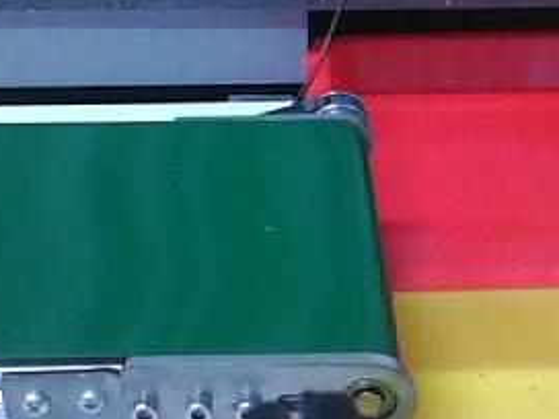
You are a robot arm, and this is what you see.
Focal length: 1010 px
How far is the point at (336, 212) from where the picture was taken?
Close to 34.8 cm.

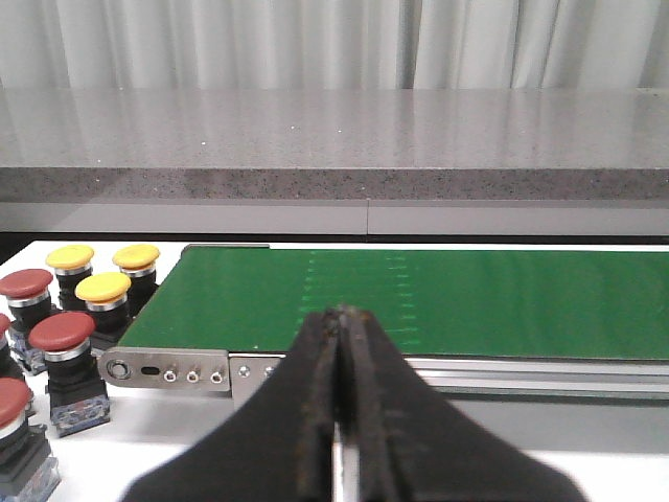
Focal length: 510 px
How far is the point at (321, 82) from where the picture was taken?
Close to 104.3 cm.

